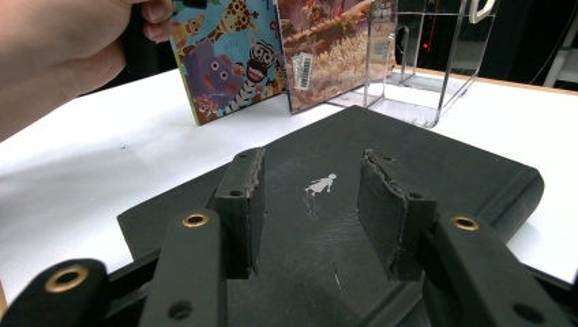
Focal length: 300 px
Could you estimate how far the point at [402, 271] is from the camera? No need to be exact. 0.08 m
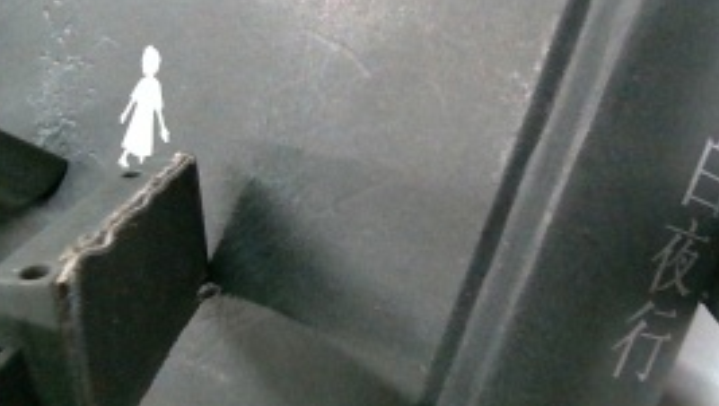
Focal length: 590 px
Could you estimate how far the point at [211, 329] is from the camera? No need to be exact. 0.09 m
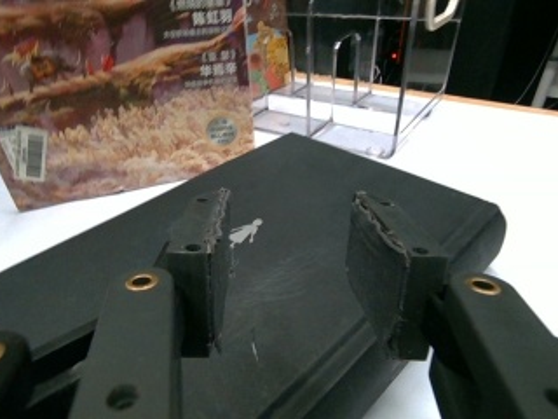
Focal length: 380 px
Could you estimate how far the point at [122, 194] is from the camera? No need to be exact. 0.29 m
